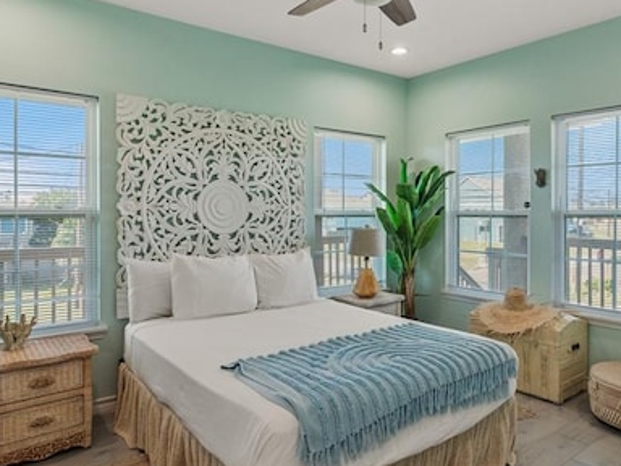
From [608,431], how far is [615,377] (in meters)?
0.34

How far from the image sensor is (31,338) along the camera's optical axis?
3.08 metres

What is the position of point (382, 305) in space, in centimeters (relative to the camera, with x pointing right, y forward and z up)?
(67, 406, -64)

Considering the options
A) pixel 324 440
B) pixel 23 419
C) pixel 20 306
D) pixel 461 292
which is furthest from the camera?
pixel 461 292

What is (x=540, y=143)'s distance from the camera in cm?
376

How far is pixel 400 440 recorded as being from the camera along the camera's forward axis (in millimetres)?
1969

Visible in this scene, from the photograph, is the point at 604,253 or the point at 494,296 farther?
the point at 494,296

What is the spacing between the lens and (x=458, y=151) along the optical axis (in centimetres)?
458

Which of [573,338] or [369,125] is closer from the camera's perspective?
[573,338]

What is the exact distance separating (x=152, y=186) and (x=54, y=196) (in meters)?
0.63

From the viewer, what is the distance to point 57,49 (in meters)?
3.15

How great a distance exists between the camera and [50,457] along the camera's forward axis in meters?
2.78

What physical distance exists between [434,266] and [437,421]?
281cm

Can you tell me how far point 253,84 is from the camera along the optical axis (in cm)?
393

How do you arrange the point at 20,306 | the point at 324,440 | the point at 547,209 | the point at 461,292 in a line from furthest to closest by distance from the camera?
the point at 461,292 → the point at 547,209 → the point at 20,306 → the point at 324,440

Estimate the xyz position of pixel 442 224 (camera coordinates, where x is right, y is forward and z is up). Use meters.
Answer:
(1.40, 4.66, 0.10)

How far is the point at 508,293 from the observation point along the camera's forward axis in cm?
366

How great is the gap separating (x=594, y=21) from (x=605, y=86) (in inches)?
20.1

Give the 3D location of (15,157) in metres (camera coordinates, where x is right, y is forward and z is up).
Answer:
(-1.90, 3.11, 0.49)

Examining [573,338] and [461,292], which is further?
[461,292]

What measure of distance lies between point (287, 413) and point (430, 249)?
11.1 ft

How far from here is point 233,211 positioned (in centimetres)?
380

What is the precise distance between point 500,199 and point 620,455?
231cm
